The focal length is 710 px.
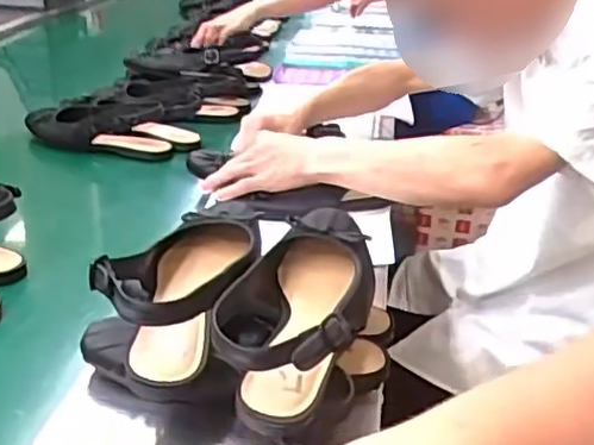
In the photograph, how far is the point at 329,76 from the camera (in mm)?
1647

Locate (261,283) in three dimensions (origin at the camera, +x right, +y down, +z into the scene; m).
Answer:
(-0.029, 0.050, 0.576)

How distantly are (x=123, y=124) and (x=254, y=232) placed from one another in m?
0.53

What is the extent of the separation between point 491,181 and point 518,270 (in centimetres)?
26.9

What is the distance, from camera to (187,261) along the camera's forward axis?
0.66 m

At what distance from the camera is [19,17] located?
2.62 m

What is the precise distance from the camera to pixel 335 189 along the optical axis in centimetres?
86.0

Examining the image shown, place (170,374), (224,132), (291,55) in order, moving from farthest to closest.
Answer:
(291,55)
(224,132)
(170,374)

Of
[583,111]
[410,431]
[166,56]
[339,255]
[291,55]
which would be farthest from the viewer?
[291,55]

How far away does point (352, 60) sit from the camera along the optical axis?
1.82m

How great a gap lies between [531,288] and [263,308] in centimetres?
47.5

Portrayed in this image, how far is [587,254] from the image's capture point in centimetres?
85.6

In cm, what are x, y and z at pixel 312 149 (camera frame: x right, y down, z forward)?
(1.8, -8.8, 85.3)

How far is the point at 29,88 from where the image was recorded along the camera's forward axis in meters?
2.67

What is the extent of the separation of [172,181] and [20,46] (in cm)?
169.6

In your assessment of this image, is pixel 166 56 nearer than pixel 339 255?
No

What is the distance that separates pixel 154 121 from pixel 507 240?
0.63 meters

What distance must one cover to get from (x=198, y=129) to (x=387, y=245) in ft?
1.74

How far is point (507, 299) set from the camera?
951mm

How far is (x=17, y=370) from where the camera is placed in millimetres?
632

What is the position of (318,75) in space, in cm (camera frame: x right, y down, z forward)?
(4.9, -34.1, 165.1)
